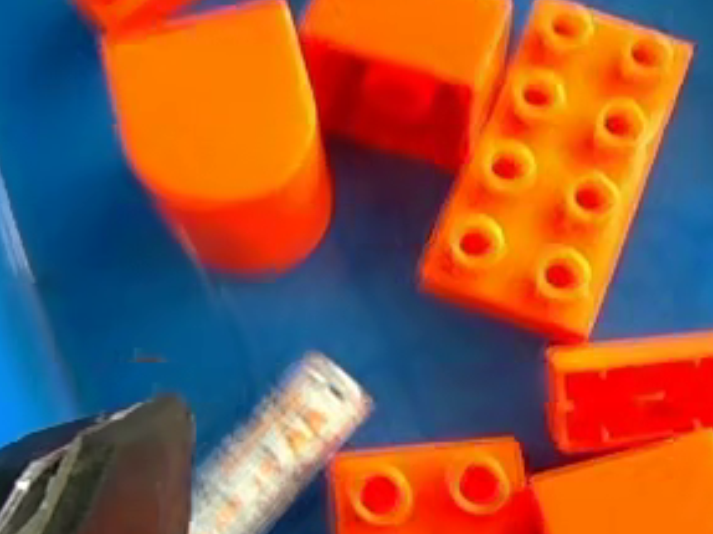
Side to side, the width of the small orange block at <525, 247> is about 2.9 cm.
